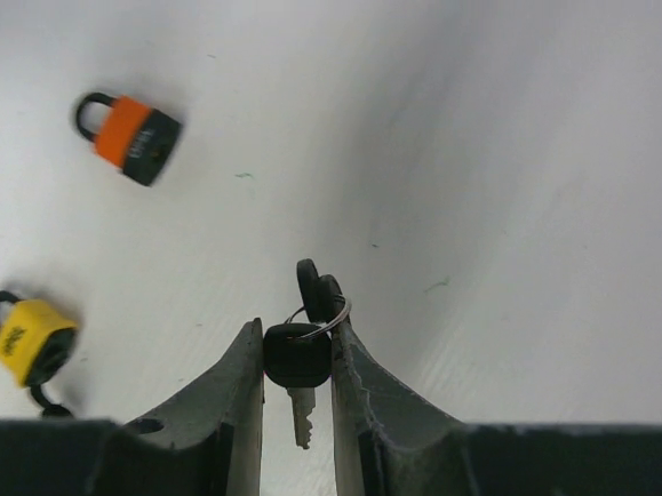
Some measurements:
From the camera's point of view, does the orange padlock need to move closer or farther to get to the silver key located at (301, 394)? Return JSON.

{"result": "closer"}

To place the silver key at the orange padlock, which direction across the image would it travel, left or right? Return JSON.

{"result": "left"}

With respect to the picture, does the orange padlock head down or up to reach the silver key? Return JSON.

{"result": "down"}

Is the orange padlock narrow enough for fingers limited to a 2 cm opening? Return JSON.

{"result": false}

